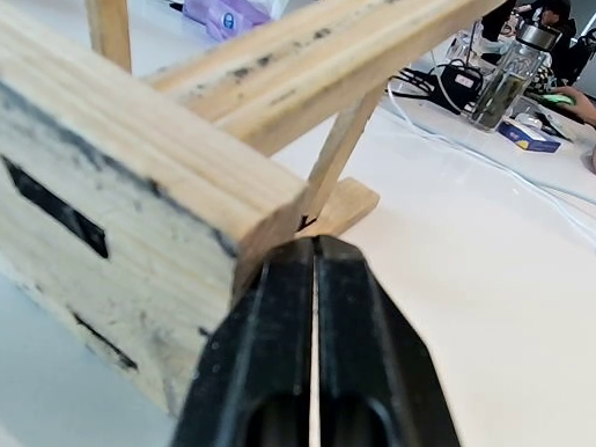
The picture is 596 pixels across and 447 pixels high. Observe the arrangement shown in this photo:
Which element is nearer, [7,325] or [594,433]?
[7,325]

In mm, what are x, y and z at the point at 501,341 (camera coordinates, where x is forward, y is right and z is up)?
(240, 142, -82)

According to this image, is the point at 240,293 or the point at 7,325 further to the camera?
the point at 7,325

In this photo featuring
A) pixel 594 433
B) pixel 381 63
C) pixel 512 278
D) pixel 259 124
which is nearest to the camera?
pixel 259 124

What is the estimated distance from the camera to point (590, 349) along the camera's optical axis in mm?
262

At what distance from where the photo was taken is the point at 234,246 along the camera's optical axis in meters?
0.07

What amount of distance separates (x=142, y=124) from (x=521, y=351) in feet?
0.89

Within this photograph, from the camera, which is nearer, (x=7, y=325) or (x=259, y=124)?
(x=259, y=124)

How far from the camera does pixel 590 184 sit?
0.60 metres

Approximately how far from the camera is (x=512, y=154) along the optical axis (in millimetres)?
593

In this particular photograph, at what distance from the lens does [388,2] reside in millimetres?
150

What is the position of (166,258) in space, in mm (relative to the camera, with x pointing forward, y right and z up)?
(80, -30, -8)

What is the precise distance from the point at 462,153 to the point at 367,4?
437mm

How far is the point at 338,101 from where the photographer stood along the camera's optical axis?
0.13 metres

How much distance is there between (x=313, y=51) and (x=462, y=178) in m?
0.38

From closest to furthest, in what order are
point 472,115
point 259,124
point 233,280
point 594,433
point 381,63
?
point 233,280, point 259,124, point 381,63, point 594,433, point 472,115

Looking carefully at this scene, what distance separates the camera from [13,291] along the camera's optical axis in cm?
17.0

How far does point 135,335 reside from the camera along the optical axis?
12.1 centimetres

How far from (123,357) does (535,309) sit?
29.7 cm

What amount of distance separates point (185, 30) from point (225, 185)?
614 millimetres

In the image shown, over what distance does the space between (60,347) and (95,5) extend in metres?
0.16

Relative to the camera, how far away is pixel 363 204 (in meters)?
0.30

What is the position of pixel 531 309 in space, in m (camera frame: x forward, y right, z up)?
(0.278, 0.189, -0.070)
